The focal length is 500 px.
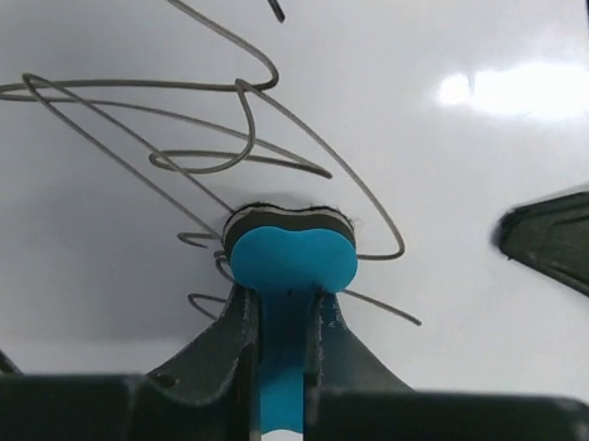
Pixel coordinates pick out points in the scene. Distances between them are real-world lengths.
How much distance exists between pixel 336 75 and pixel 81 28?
0.07 m

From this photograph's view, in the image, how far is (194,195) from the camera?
0.471 ft

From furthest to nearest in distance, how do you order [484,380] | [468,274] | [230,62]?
[484,380] > [468,274] > [230,62]

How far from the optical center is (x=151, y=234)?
149 millimetres

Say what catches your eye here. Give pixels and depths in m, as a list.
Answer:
- blue eraser [288,262]: 0.127 m
- black scribbles [190,142]: 0.137 m

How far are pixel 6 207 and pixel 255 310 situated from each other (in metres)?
0.08

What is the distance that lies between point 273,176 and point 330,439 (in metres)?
0.11

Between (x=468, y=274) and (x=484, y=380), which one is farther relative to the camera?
(x=484, y=380)

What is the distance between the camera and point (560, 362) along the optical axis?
0.16 m

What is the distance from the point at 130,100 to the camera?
133 mm

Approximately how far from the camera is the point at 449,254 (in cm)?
14.7

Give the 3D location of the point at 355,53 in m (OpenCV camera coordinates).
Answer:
(0.015, -0.041, 0.123)

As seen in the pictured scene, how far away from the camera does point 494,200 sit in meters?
0.14

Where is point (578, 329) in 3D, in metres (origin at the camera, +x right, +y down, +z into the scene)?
(0.093, 0.036, 0.156)

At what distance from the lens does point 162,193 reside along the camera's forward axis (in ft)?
0.47

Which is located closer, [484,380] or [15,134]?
[15,134]

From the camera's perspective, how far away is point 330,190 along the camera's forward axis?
13.9 cm

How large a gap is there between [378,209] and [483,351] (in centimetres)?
6.7
